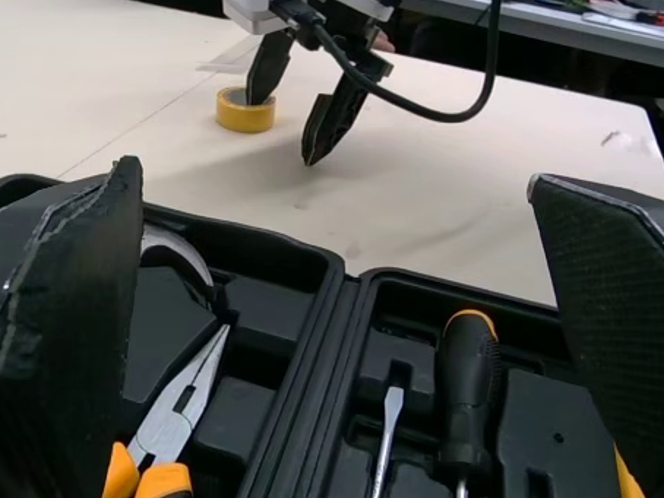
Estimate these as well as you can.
In this photo, of point (31,250) and point (209,453), the more distant one is point (209,453).
The vector from point (209,453) to point (625,3) has a length of 1.173 m.
The Euclidean distance from point (31,250) to point (359,104) measures 0.358 m.
Point (359,104) has a depth from the camera of 0.400 m.
From the viewpoint of this photo, point (541,469) is 0.205 m away.
Of point (625,3) and point (323,320), the lower depth value goes to point (323,320).
The estimated depth of point (192,473) from the camera is 0.185 m.
